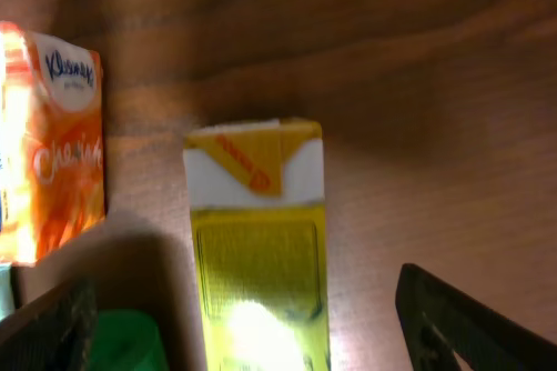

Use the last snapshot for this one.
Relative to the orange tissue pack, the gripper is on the right.
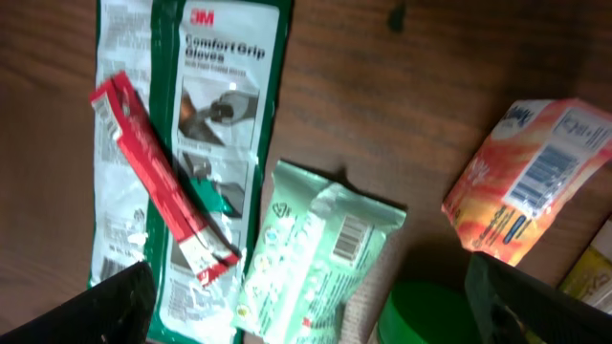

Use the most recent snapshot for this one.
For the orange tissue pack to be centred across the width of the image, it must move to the left.
